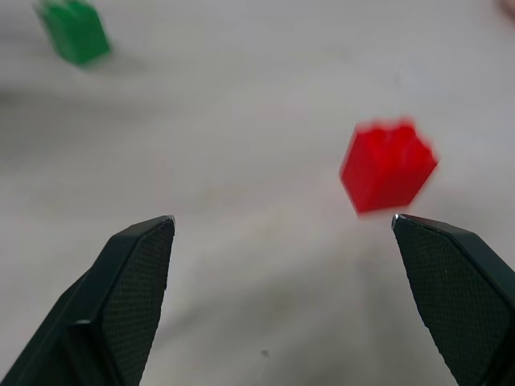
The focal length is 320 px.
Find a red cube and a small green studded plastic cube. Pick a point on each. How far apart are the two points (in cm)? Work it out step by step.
Red cube: pixel (387, 165), depth: about 14.5 cm
Small green studded plastic cube: pixel (72, 23), depth: about 23.1 cm
Offset in the image plane: about 22.3 cm
Depth offset = 23.1 - 14.5 = 8.6 cm
Straight-line distance = sqrt(offset in the image plane^2 + depth offset^2) = sqrt(22.3^2 + 8.6^2) = 23.9 cm
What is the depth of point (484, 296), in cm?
6.3
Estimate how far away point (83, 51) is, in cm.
24.5
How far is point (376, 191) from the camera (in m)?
0.154
